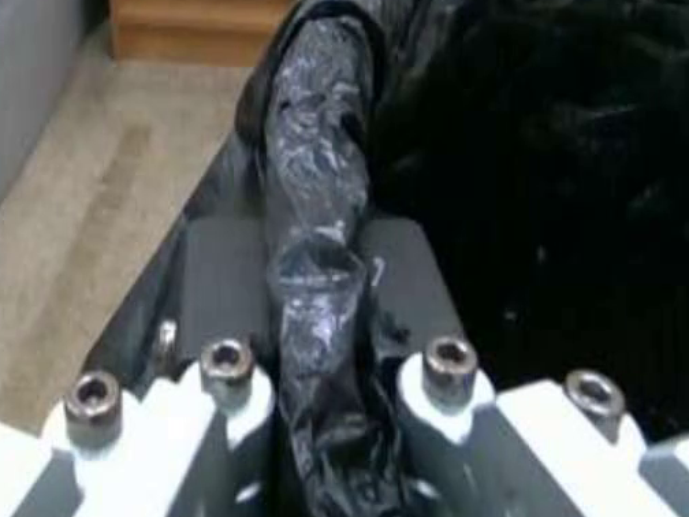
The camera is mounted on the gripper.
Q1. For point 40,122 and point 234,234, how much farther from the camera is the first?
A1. 80.8 cm.

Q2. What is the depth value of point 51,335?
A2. 69.2 cm.

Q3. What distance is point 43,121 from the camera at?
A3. 94.2 cm.

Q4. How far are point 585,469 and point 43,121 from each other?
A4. 100.3 cm.

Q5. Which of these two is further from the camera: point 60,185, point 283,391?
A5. Point 60,185.

